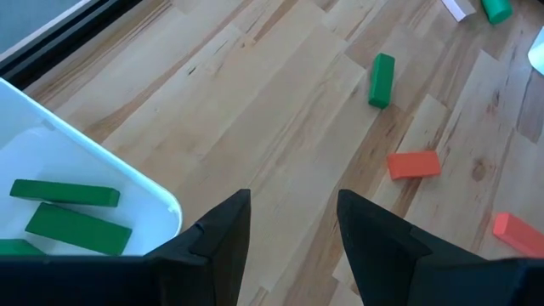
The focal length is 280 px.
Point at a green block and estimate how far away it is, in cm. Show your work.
Location: (57, 223)
Opposite edges: (33, 216), (126, 242)
Size in pixels = sqrt((126 - 33)^2 + (242 - 216)^2) = 97 px
True size: about 7.8 cm
Depth = focal length * true size / size in pixels = 280 * 7.8 / 97 = 22.5 cm
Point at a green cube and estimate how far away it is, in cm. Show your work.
Location: (384, 62)
Opposite edges: (371, 79), (392, 82)
Size in pixels = sqrt((392 - 371)^2 + (82 - 79)^2) = 21 px
True size: about 2.8 cm
Depth = focal length * true size / size in pixels = 280 * 2.8 / 21 = 37.3 cm
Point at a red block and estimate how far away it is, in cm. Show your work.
Location: (514, 232)
Opposite edges: (513, 246), (528, 224)
Size in pixels = sqrt((528 - 513)^2 + (246 - 224)^2) = 27 px
True size: about 3.3 cm
Depth = focal length * true size / size in pixels = 280 * 3.3 / 27 = 34.2 cm
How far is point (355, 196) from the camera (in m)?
0.10
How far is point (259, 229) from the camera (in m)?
0.28
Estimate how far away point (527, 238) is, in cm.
32.6
